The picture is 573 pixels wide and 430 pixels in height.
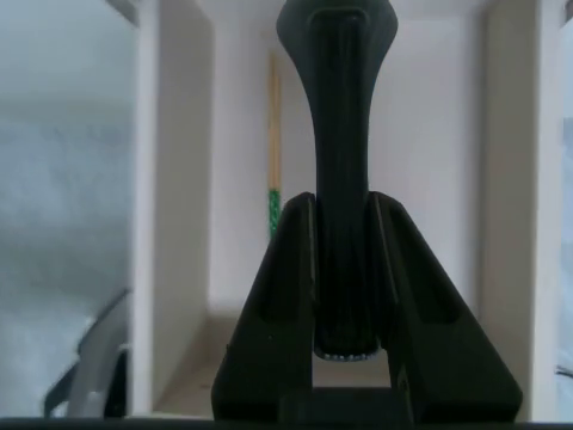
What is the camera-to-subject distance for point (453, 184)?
0.44 meters

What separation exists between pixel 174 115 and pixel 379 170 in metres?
0.23

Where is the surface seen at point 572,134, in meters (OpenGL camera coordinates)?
(0.571, 0.161, -0.727)

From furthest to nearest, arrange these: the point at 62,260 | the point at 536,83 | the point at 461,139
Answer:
the point at 62,260 → the point at 461,139 → the point at 536,83

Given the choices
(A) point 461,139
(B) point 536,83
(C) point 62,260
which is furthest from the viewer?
(C) point 62,260

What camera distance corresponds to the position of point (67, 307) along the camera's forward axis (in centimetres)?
94.1

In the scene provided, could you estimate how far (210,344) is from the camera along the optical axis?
0.49m

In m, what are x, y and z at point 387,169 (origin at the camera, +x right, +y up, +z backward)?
(0.121, 0.054, -0.455)

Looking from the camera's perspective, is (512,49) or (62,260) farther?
(62,260)

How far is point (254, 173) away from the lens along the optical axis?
475mm

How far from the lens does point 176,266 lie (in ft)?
1.30

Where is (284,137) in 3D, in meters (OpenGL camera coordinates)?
(-0.002, 0.093, -0.469)

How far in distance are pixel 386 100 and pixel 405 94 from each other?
0.90 inches

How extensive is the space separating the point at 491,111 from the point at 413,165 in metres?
0.10

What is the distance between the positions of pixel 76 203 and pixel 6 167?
0.705 ft

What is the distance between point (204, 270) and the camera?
472mm

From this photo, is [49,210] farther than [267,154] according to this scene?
Yes

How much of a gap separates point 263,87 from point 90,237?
0.68 metres

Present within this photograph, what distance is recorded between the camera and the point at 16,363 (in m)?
0.97

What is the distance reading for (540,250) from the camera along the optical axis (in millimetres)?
296

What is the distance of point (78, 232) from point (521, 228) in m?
0.93

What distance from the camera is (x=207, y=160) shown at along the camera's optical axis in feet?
1.52

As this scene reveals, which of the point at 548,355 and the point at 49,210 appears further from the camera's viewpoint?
the point at 49,210
